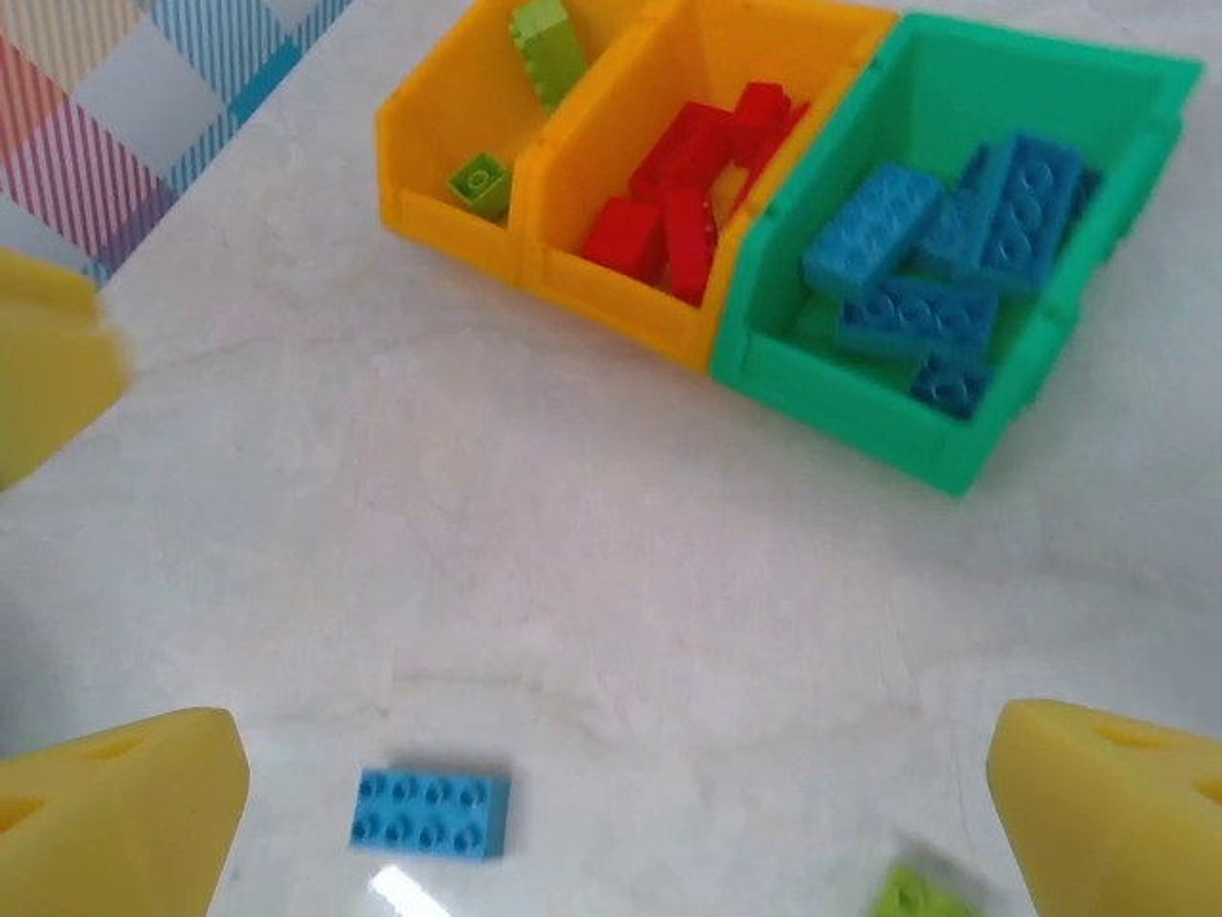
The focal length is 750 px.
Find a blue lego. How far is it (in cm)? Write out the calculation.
Position in the image: (409, 812)
Endpoints: (356, 807), (505, 820)
Apparent size = √((505 − 356)² + (820 − 807)²) = 150 px
True size ≈ 6.6 cm
Depth = focal length × true size / apparent size = 750 × 6.6 / 150 = 33.0 cm
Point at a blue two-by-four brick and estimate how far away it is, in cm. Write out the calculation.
Position in the image: (1028, 186)
Endpoints: (1001, 287), (1041, 138)
Apparent size = √((1041 − 1001)² + (287 − 138)²) = 154 px
True size ≈ 6.7 cm
Depth = focal length × true size / apparent size = 750 × 6.7 / 154 = 32.6 cm
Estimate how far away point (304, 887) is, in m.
0.335
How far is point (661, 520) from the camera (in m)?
0.356
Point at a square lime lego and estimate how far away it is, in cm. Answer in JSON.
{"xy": [482, 182], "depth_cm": 46.2}
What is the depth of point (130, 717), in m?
0.402
